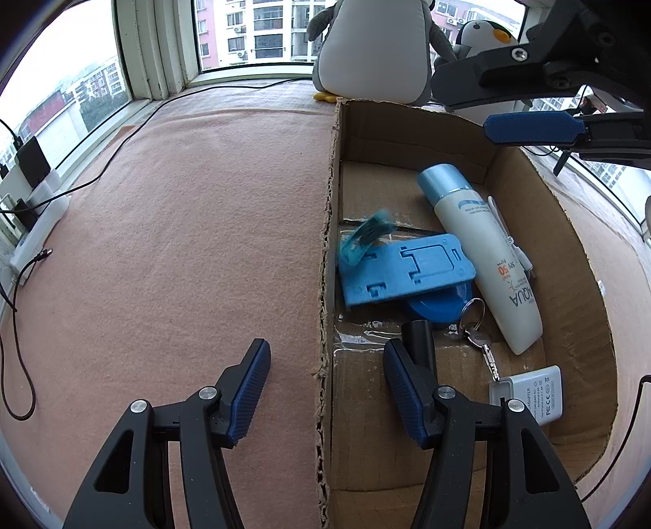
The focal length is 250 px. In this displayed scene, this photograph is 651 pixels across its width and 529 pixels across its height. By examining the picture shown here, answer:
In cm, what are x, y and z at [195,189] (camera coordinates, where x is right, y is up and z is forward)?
(-11.5, 7.7, 18.9)

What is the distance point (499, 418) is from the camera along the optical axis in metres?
0.061

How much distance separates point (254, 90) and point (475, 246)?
0.421 metres

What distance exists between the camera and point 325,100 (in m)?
0.304

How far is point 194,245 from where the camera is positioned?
0.523 feet

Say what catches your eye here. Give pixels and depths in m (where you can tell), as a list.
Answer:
- small teal clip [362, 240]: 0.134 m
- blue phone stand [407, 269]: 0.133 m
- open cardboard box [330, 171]
- white adapter [533, 395]
- black cylinder [419, 342]: 0.113 m
- white sunscreen bottle [484, 261]: 0.131 m

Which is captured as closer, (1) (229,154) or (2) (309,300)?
(2) (309,300)

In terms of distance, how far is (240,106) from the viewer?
0.941 feet

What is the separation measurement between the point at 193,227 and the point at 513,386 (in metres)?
0.231

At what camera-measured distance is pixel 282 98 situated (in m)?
0.307

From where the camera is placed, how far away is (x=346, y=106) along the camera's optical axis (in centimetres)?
16.2

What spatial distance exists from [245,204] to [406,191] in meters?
0.129

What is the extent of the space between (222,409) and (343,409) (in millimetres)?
62

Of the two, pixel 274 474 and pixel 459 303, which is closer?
pixel 274 474

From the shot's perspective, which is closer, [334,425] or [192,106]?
[334,425]

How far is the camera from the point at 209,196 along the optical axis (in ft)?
0.606

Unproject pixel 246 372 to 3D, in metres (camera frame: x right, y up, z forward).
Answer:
(-0.032, -0.038, 0.091)

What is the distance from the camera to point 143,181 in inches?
7.73
